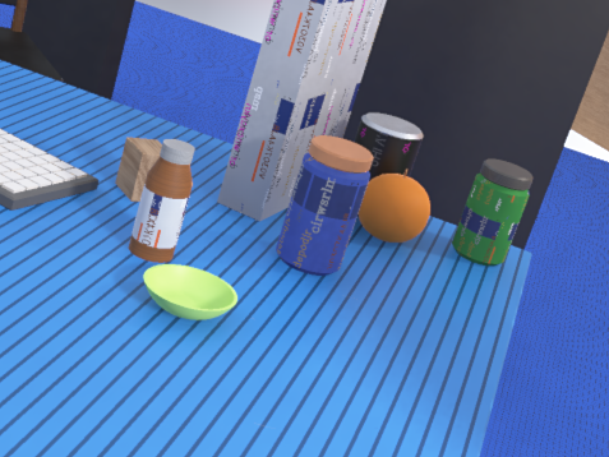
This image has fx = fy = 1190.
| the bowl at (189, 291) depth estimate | 1.05 m |
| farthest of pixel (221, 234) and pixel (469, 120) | Pixel (469, 120) |
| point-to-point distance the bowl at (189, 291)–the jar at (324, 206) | 0.17 m |
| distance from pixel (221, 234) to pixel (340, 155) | 0.16 m |
